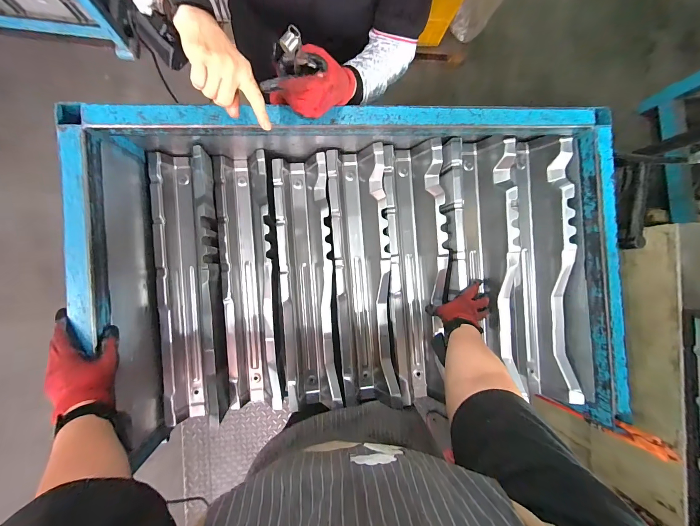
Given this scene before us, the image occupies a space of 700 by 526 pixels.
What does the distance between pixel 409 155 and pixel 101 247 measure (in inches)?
25.70

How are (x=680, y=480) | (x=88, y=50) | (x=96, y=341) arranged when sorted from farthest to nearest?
1. (x=88, y=50)
2. (x=680, y=480)
3. (x=96, y=341)

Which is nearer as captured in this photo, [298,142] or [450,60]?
[298,142]

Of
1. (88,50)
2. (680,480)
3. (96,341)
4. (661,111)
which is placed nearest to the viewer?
(96,341)

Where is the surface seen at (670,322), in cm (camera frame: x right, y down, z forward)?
(62.7, 11.6, 58.8)

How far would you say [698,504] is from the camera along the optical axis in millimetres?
559

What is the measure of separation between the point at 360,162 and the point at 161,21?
447 mm

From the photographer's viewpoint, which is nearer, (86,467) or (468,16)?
(86,467)

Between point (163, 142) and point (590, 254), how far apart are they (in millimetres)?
952

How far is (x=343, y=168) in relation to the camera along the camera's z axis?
0.736m

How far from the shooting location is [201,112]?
0.511 meters

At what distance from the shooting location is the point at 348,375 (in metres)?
0.722

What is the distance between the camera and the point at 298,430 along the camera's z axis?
0.601m

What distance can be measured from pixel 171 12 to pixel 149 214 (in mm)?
407

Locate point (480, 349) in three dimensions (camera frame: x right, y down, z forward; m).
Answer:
(0.203, 0.134, 0.466)

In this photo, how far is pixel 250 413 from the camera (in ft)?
4.110

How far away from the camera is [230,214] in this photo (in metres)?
0.737

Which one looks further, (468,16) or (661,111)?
(661,111)

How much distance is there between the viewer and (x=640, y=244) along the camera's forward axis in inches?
24.31

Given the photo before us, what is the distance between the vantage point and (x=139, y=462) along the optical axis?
605mm

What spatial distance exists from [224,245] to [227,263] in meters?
0.043

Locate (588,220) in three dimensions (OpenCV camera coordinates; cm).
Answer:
(49.9, -8.8, 62.7)

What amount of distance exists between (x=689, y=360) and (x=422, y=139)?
0.676 metres
